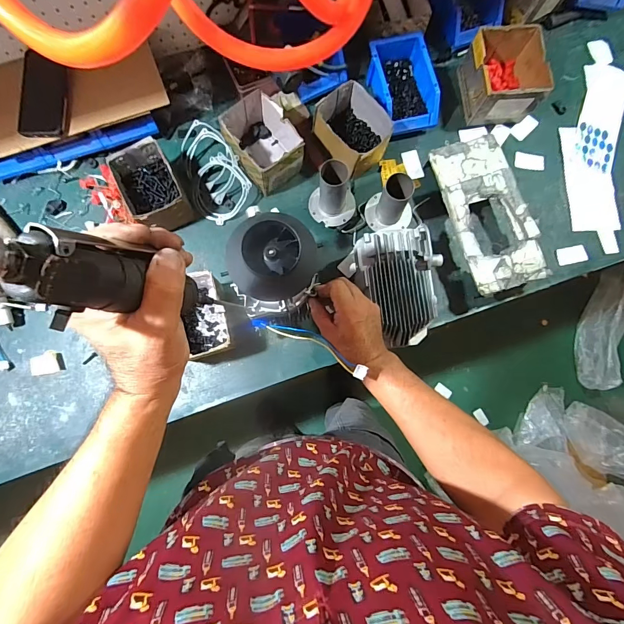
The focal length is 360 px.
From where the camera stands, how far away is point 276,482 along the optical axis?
35.2cm

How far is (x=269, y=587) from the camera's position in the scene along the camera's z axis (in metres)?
0.223

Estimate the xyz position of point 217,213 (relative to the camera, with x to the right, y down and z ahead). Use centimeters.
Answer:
(-19.7, -20.7, 75.8)

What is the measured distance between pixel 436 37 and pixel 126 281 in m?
0.925

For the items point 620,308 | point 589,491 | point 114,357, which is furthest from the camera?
point 620,308

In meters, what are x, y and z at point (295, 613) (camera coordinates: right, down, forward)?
(-0.009, 0.166, 0.200)

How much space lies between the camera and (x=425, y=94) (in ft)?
2.505

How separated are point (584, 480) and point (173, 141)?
1638 millimetres

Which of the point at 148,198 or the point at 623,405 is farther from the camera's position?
the point at 623,405

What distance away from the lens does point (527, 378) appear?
4.808 feet

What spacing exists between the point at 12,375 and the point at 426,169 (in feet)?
3.051

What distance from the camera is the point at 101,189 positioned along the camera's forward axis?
0.742 meters

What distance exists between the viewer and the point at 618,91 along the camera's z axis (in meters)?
0.811

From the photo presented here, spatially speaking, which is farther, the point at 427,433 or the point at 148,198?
the point at 148,198

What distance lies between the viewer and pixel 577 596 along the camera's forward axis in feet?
0.771

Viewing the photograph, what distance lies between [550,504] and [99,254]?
1.340 ft

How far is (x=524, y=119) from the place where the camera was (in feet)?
2.634

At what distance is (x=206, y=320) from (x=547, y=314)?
1417mm

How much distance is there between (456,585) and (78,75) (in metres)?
0.913

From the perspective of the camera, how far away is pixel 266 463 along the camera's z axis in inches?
14.66

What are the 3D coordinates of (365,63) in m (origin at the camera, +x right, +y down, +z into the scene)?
(0.118, -0.555, 0.809)

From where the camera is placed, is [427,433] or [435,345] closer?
[427,433]

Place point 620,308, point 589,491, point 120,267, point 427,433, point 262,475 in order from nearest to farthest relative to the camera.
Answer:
point 120,267, point 262,475, point 427,433, point 589,491, point 620,308
